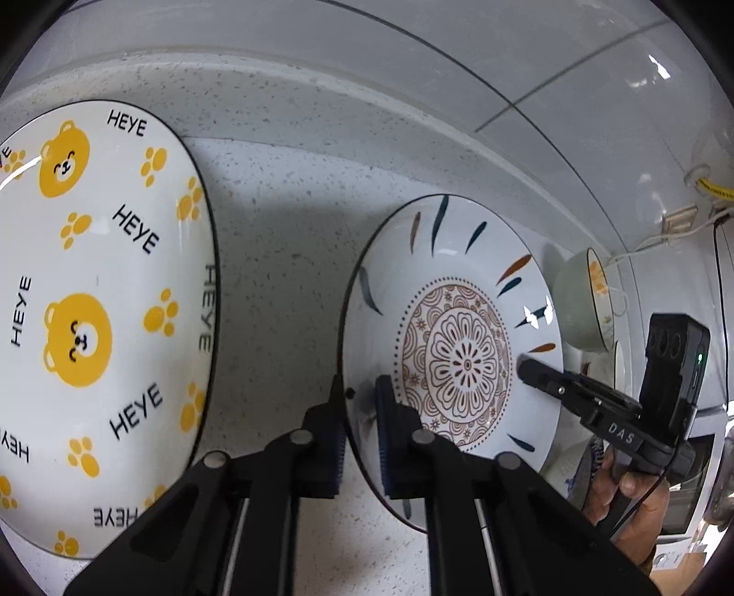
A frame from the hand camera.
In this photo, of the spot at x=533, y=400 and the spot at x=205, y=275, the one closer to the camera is the spot at x=205, y=275.
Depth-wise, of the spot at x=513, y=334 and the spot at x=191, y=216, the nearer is the spot at x=191, y=216.
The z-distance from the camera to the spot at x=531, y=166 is 0.179 metres.
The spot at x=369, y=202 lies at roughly 0.157 metres from the camera.
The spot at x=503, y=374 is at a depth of 0.176 metres.
